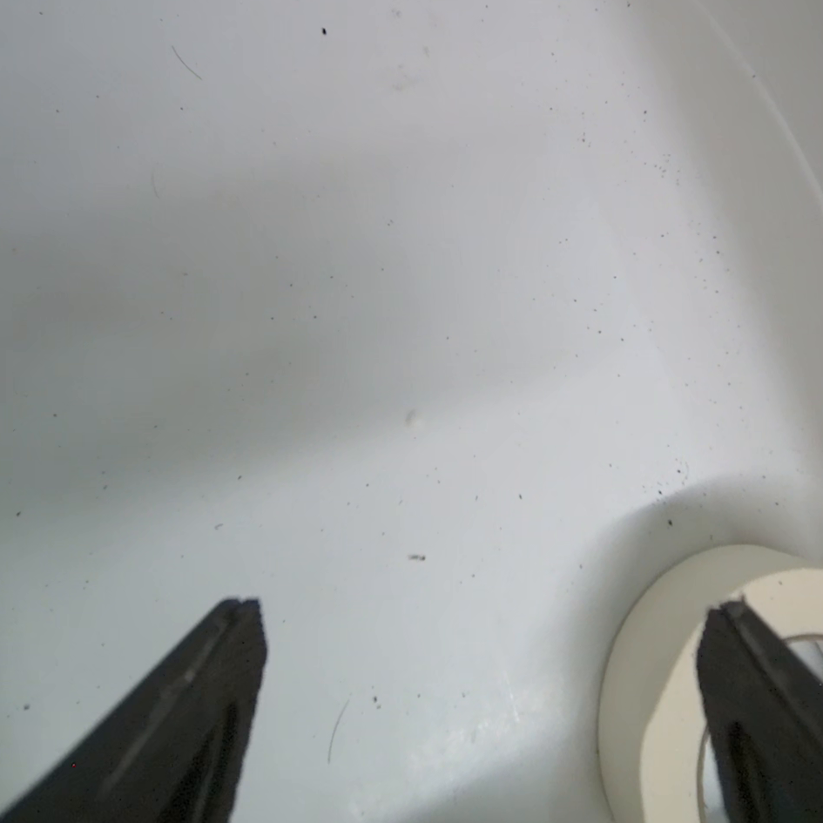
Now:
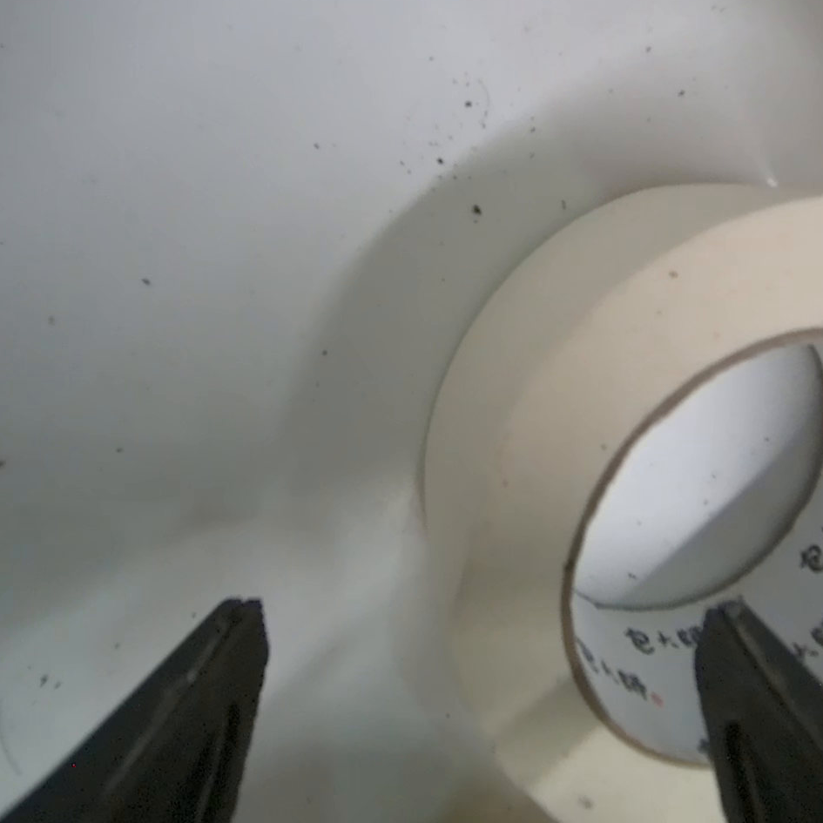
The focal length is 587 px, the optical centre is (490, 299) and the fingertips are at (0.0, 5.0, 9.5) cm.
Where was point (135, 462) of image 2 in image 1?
[477, 586]
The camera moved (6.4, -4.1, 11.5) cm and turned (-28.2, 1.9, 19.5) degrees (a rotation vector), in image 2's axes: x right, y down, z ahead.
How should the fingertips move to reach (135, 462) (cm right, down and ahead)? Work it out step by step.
Same point in image 1: (477, 586)
Lens distortion: small
Without the rotation = (477, 586) rotated by (28.2, -1.9, -19.5) degrees = (500, 274)
Shift in x = 500 - 135 = 365 px
Pixels from centre = 500 - 490 = 10 px
Depth = (focal length · move right - pixels from centre · move ahead) / shift = (587 · 6.4 - 10 · 11.5) / 365 = (3756.8 - 115) / 365 = 3641.8 / 365 = 10.0 cm
Right of the camera ≈ -6.0 cm
Down from the camera ≈ 2.6 cm
From the fingertips = (right, down, depth) - fingertips = (-6.0, 2.6, 10.0) - (0.0, 5.0, 9.5) = (-6.0, -2.4, 0.5) cm
Would closing now pinch that exact spot? no
